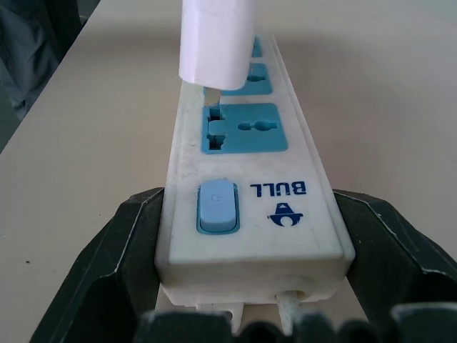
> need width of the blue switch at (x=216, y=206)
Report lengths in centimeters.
1.2 centimeters.
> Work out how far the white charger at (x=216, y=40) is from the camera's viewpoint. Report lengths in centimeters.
8.7 centimeters.
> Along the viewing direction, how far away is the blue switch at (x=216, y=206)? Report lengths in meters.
0.080 meters.
